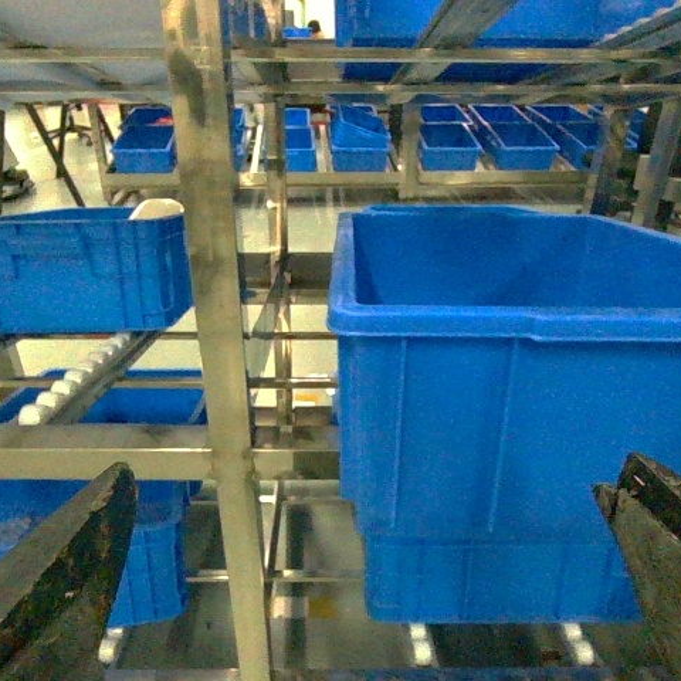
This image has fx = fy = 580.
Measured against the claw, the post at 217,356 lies left.
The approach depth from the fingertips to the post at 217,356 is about 0.33 m.
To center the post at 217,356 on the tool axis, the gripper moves 0.10 m to the left and 0.17 m down.
